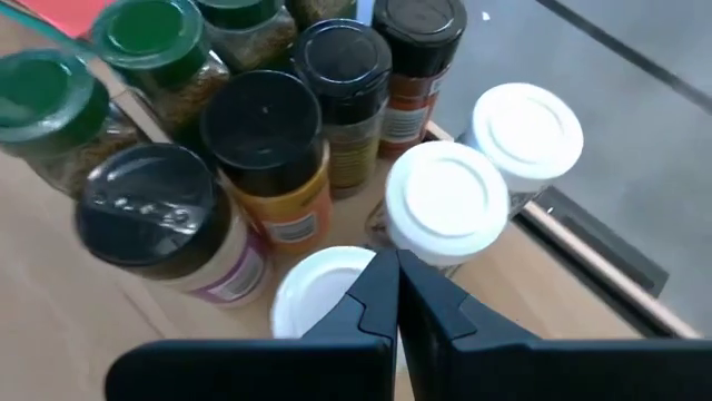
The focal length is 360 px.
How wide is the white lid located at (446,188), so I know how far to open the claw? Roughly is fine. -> ~0.04 m
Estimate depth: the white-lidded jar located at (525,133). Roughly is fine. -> ~0.14 m
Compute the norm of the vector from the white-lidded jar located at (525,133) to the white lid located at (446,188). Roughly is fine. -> ~0.04 m
